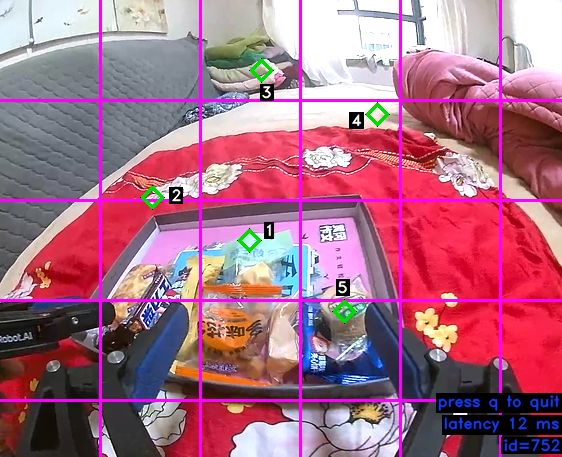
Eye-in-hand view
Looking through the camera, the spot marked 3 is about 61 inches away.
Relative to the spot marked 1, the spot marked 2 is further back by 8 inches.
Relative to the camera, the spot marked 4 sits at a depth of 30 inches.
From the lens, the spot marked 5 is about 6 inches away.
